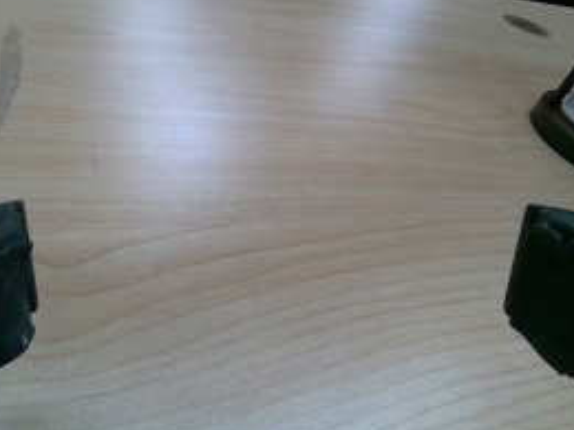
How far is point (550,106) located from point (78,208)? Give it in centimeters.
29.7
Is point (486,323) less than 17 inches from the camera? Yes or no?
yes
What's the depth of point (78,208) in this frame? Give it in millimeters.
154
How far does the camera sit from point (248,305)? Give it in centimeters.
14.9
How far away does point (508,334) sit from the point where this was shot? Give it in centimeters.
17.8
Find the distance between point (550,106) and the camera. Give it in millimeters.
324
